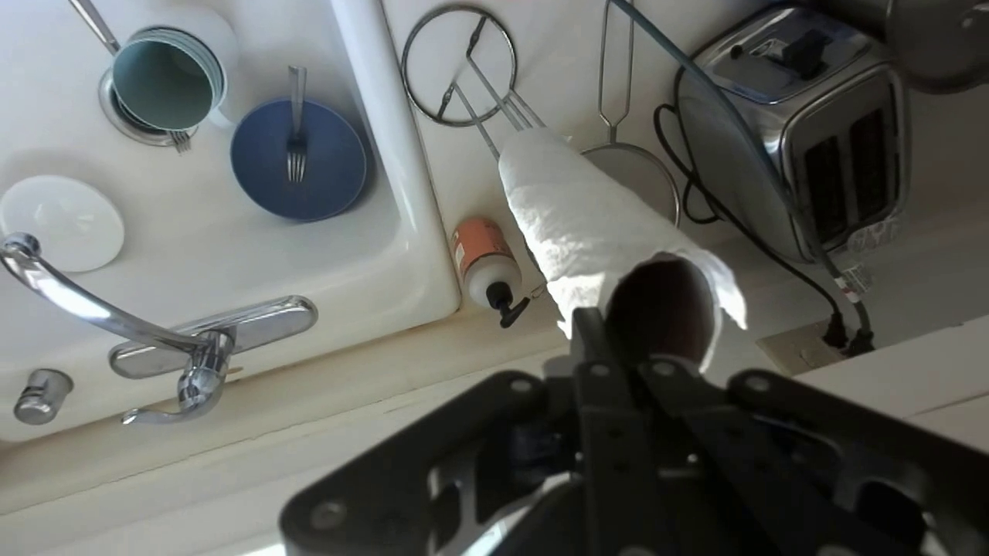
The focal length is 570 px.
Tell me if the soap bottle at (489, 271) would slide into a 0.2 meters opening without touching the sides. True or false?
true
